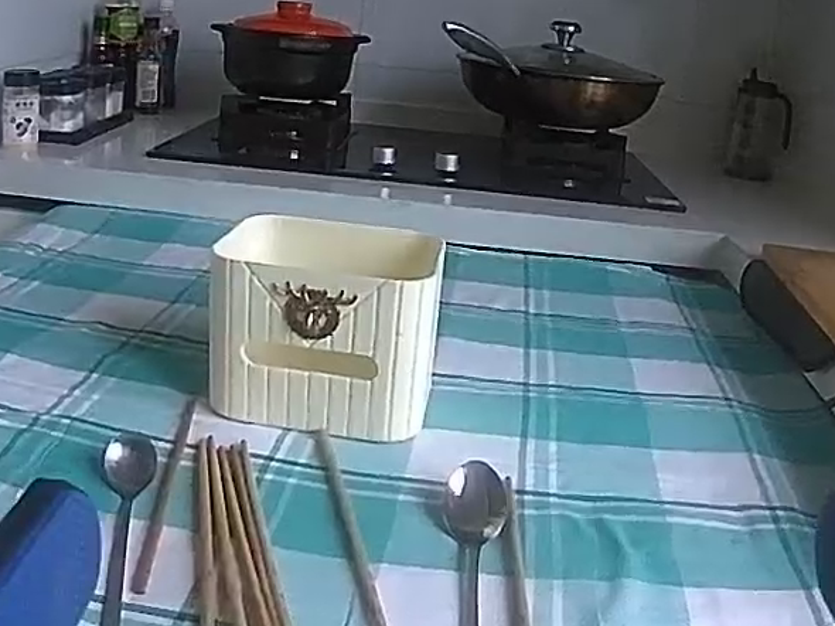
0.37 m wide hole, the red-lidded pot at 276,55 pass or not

Yes.

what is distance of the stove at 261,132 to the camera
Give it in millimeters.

Around 1318 mm.

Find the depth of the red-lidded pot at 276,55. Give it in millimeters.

Around 1280 mm.

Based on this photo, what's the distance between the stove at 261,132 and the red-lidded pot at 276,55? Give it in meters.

Around 0.122 m.

